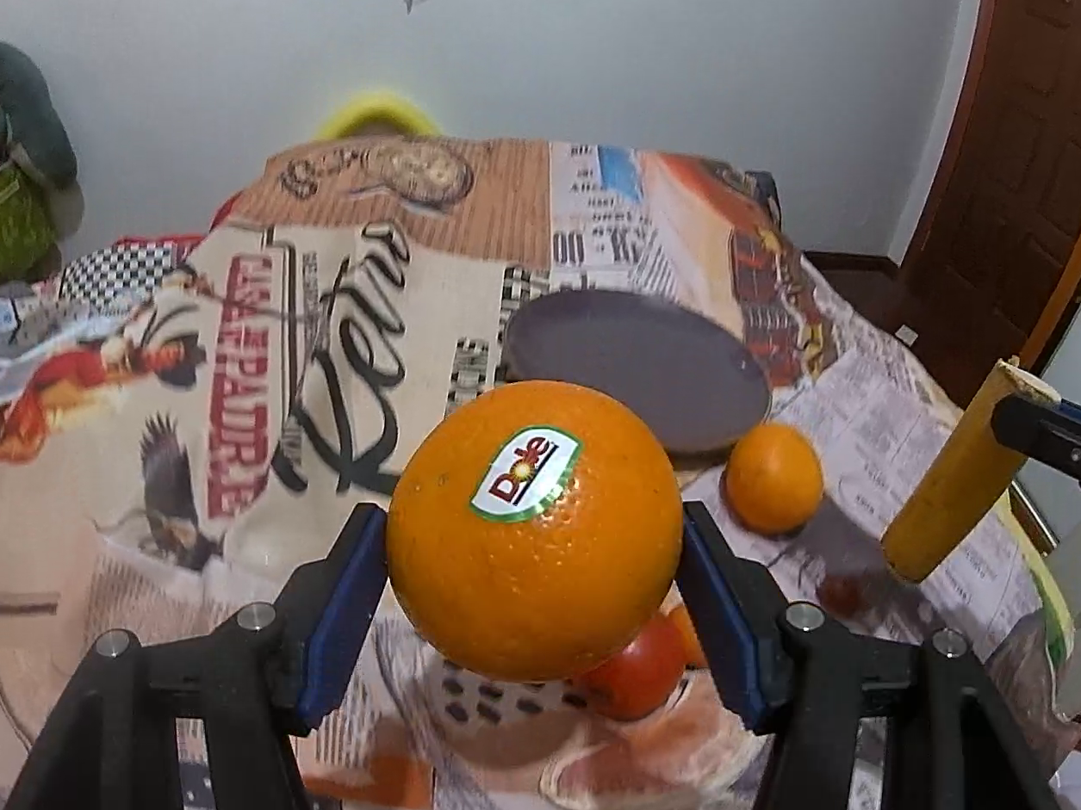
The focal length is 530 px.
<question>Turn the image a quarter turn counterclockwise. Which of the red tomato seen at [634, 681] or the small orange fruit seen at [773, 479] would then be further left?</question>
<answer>the small orange fruit</answer>
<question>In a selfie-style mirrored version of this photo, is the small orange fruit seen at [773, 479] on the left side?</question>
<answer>yes</answer>
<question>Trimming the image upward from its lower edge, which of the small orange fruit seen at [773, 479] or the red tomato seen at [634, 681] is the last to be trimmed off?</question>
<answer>the small orange fruit</answer>
